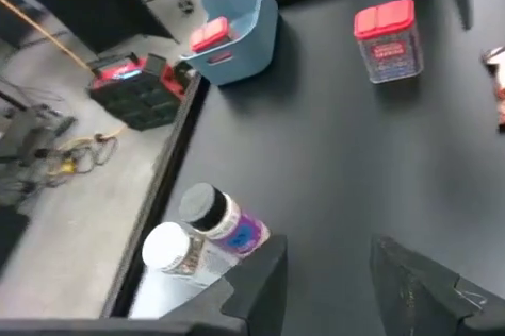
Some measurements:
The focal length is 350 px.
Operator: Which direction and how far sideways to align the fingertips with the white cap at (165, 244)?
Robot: left 13.3 cm
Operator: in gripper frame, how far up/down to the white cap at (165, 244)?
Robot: down 10.3 cm
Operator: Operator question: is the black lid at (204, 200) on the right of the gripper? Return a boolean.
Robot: false
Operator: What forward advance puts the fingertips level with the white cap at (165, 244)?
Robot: 18.5 cm
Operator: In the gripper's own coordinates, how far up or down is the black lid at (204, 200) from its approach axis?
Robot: down 6.6 cm
